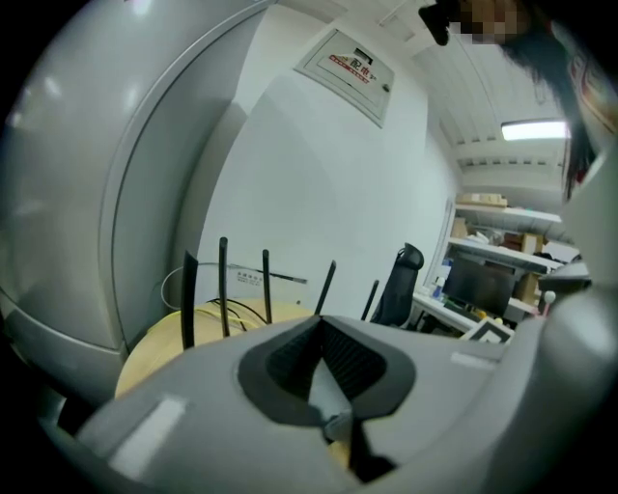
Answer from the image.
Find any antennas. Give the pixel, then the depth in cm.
(221, 280), 16 centimeters
